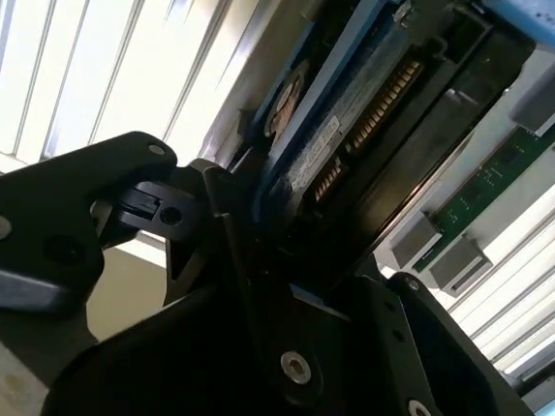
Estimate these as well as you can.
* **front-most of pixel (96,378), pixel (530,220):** Pixel (96,378)
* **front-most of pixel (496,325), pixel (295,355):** Pixel (295,355)
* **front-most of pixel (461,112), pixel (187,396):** Pixel (187,396)
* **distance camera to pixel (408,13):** 0.090m
